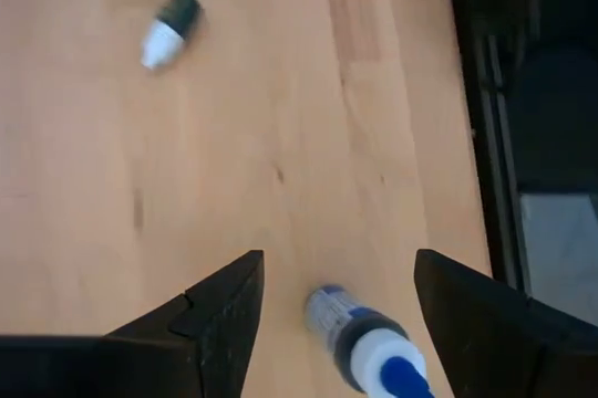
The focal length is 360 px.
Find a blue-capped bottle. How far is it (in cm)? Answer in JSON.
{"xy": [380, 364], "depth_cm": 14.7}
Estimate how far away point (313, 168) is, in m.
0.255
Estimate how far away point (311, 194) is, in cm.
25.3
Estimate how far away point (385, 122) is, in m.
0.271
